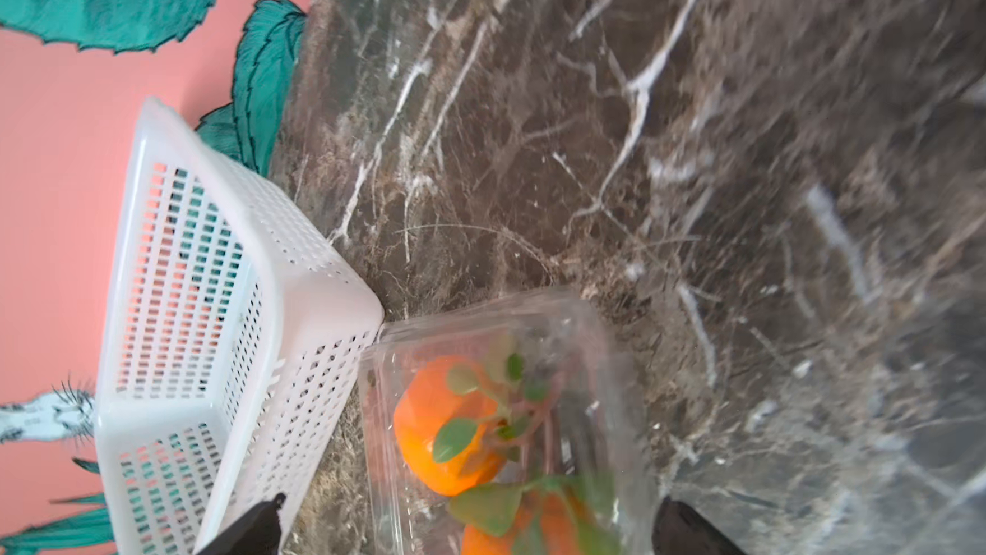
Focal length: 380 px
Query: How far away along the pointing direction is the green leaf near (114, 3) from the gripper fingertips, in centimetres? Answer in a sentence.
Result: Projected onto the approach axis, the distance from the fingertips to the green leaf near (114, 3) comes to 28 cm.
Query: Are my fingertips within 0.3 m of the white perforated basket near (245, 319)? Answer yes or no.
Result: no
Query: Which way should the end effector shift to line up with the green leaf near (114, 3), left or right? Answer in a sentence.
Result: Measured against the claw, the green leaf near (114, 3) lies left.
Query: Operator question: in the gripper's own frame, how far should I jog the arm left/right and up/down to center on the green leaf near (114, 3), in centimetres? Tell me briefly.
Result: Shift 27 cm left and 15 cm up.
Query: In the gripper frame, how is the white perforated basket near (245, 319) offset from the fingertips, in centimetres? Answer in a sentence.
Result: It's 24 cm left, 11 cm down and 29 cm forward in the gripper's frame.
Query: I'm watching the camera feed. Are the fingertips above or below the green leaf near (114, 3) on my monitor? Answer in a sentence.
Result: The fingertips appear below the green leaf near (114, 3) in the frame.
